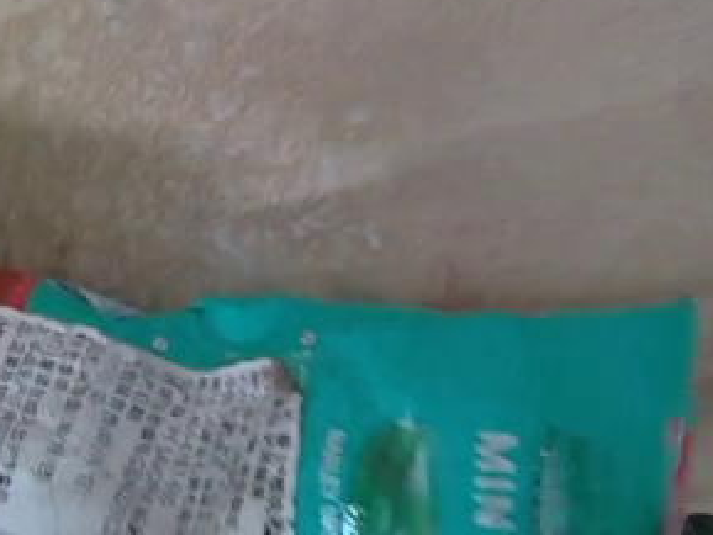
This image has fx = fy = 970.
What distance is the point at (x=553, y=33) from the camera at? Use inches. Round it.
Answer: Roughly 5 in.
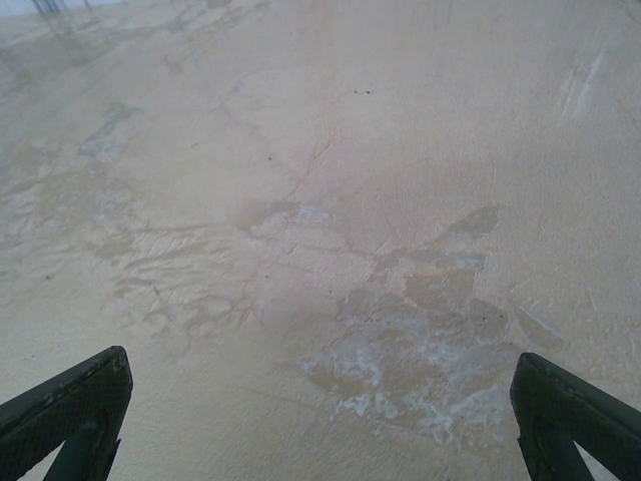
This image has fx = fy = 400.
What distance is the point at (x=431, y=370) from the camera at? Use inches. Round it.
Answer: Roughly 6 in.
